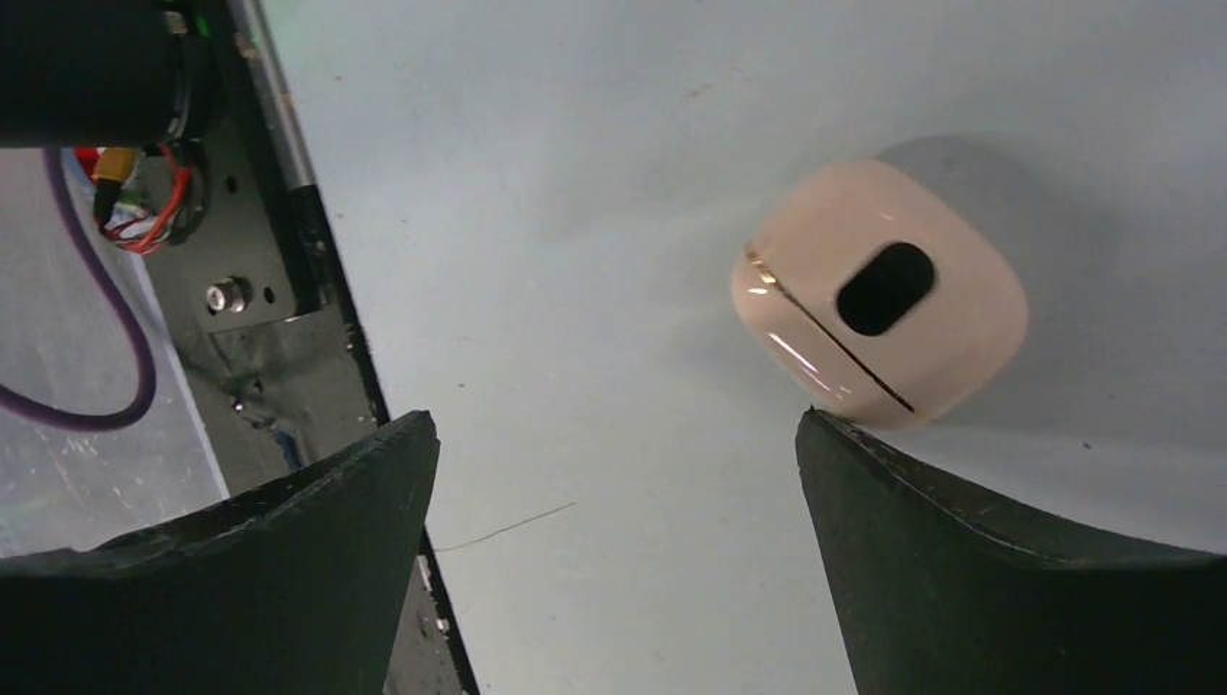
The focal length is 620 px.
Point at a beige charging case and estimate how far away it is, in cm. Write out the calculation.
Pixel: (880, 297)
Edge pixels: (783, 201), (972, 391)
Size in the image = sqrt((972 - 783)^2 + (391 - 201)^2) = 268 px
Physical size: about 5.1 cm
Distance = focal length * physical size / size in the image = 620 * 5.1 / 268 = 11.8 cm
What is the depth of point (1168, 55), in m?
0.10
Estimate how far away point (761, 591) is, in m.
0.17
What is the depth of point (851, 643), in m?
0.12
